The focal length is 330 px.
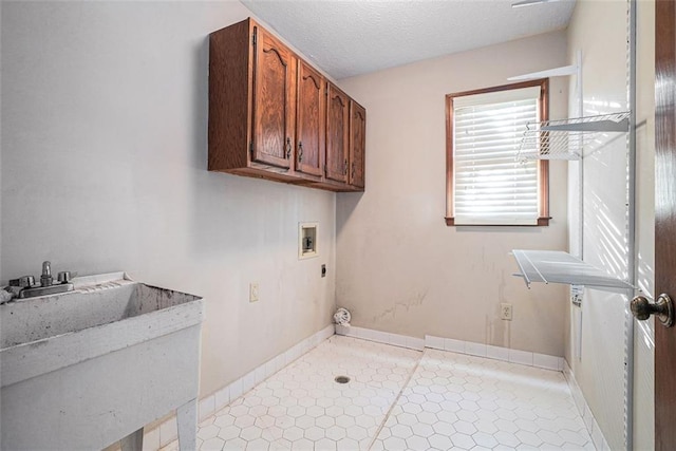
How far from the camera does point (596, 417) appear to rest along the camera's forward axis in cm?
155

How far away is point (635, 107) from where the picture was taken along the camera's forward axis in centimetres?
113

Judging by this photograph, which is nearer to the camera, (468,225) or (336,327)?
(468,225)

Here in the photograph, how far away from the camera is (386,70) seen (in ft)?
9.41

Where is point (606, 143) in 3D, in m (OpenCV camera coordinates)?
(1.18, -0.36, 1.43)

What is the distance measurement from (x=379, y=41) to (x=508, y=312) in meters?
2.23

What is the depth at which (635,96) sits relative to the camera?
3.70 ft

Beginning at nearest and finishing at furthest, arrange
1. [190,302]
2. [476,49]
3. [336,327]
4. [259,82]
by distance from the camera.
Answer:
1. [190,302]
2. [259,82]
3. [476,49]
4. [336,327]

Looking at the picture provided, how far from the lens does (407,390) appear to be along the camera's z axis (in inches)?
80.4

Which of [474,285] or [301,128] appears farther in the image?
[474,285]

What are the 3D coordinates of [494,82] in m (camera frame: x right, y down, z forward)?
(1.19, -1.08, 2.49)

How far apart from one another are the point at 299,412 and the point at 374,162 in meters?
2.02

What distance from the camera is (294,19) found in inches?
85.7

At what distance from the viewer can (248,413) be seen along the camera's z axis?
1802 millimetres

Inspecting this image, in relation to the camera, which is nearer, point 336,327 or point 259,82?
point 259,82

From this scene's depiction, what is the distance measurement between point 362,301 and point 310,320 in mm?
540

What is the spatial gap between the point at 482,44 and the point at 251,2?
5.54ft

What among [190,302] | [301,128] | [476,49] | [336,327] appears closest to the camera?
[190,302]

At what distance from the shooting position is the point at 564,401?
6.27ft

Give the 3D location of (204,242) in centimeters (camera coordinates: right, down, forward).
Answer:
(-72, 9, 176)

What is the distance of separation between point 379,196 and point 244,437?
2.01m

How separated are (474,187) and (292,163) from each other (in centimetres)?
150

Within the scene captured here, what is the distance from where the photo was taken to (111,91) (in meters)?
1.36
